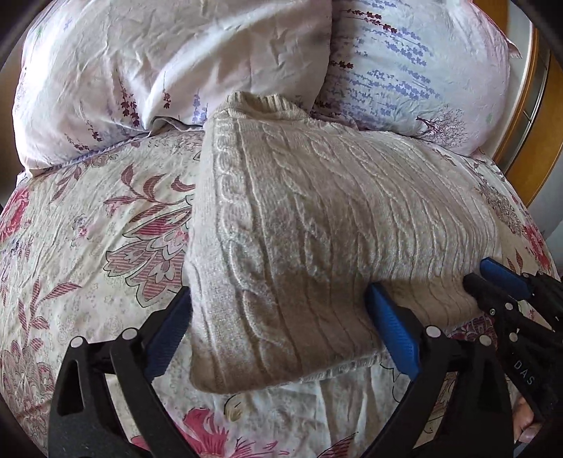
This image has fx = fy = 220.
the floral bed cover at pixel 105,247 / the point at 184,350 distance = 4in
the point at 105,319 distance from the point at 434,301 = 8in
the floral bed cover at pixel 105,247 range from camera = 5in
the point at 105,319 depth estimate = 4in
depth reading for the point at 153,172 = 7in
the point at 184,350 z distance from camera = 4in
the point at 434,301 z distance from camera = 4in
